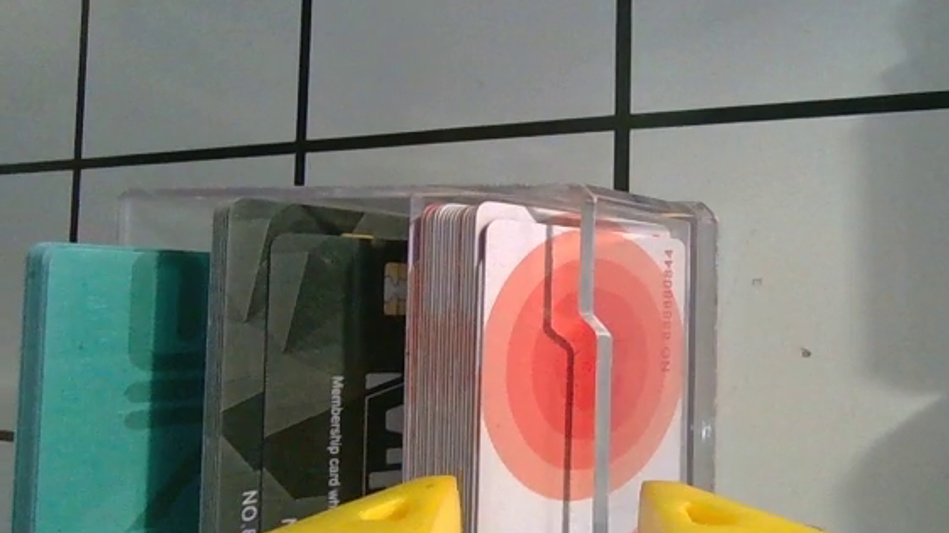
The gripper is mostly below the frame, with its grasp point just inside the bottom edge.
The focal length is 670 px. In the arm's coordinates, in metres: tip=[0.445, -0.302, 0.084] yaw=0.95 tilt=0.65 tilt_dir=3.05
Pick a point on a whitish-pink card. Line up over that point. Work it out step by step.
Whitish-pink card: pixel (508, 369)
Spot straight below the gripper: (609, 471)
Error right in the picture ~ -0.013 m
Error up in the picture ~ 0.019 m
Picture right, in the arm's axes = (cos(yaw), sin(yaw)) = (cos(0.95), sin(0.95)) = (0.582, 0.813)
Picture up, in the arm's axes = (-sin(yaw), cos(yaw)) = (-0.813, 0.582)
Move = error right * picture right + error up * picture up = -0.013 * (0.582, 0.813) + 0.019 * (-0.813, 0.582) = (-0.023, 0.000) m
Target = tip + move = (0.445, -0.302) + (-0.023, 0.000) = (0.422, -0.302) m
Length of the move = sqrt((-0.023)**2 + 0.000**2) = 0.023 m
Lined up before moving (within 0.02 m)? 0.023 >= 0.02, so no
